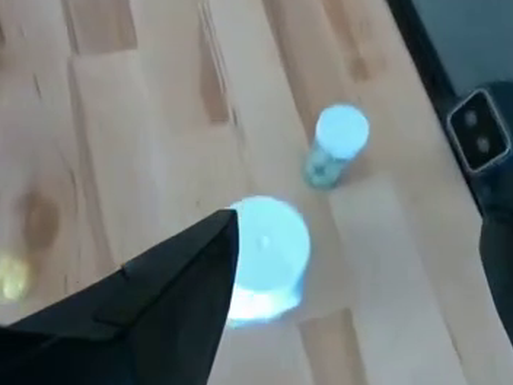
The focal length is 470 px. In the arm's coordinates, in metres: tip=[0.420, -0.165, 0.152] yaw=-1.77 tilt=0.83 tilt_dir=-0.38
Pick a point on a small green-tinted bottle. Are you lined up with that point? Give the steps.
Small green-tinted bottle: pixel (338, 142)
Going straight down, the gripper lands at: (287, 322)
Error right in the picture ≈ 0.016 m
Error up in the picture ≈ 0.079 m
Picture right, in the arm's axes = (cos(yaw), sin(yaw)) = (cos(-1.77), sin(-1.77)) = (-0.198, -0.980)
Picture up, in the arm's axes = (-sin(yaw), cos(yaw)) = (0.980, -0.198)
Move = error right × picture right + error up × picture up = 0.016 × (-0.198, -0.980) + 0.079 × (0.980, -0.198) = (0.074, -0.031) m
Goal = tip + move = (0.420, -0.165) + (0.074, -0.031) = (0.494, -0.196) m
Length of the move = √(0.074² + (-0.031)²) = 0.080 m
Lined up (within 0.02 m)? 0.080 ≥ 0.02, so no
